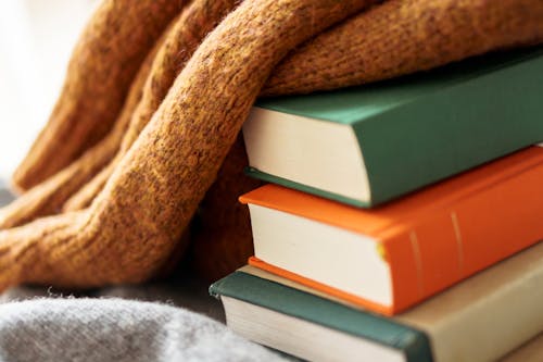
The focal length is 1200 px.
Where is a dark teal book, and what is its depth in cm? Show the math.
Pixel: (314, 324)
Edges: (210, 291), (429, 354)
Apparent size = √((429 − 210)² + (354 − 291)²) = 228 px
True size ≈ 12.5 cm
Depth = focal length × true size / apparent size = 1200 × 12.5 / 228 = 65.8 cm
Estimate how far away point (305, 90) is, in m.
0.682
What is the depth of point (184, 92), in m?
0.695
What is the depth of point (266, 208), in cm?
69.1
